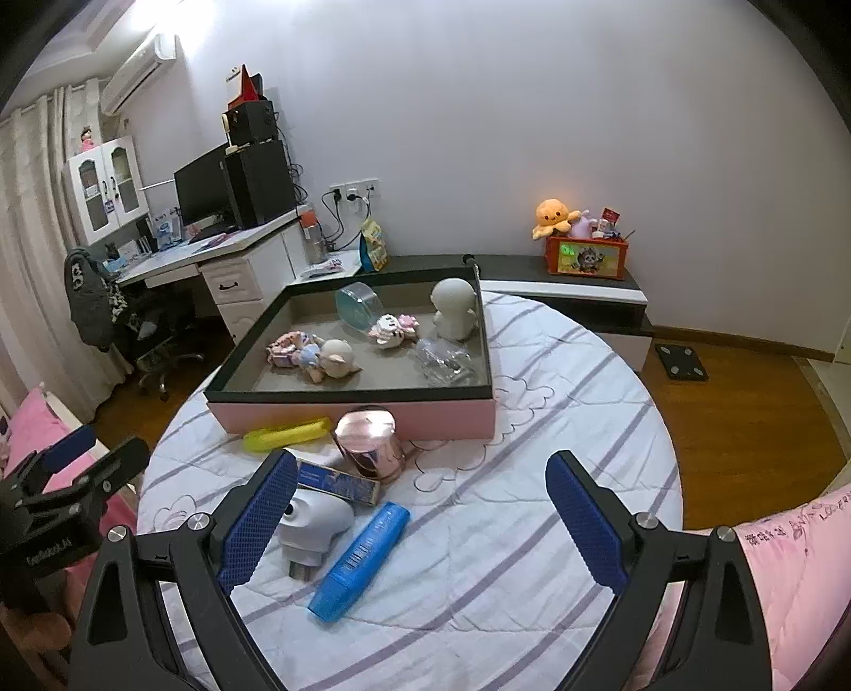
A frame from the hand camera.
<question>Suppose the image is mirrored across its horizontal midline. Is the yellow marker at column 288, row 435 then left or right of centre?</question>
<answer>left</answer>
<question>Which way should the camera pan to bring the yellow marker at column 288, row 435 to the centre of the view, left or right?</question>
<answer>left</answer>
